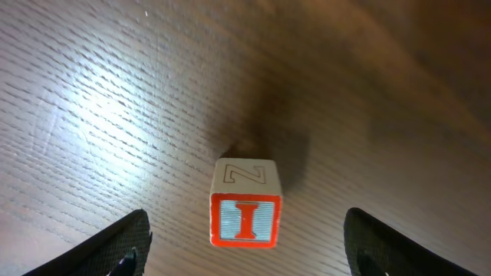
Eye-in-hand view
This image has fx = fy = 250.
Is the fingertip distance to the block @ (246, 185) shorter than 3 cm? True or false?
true

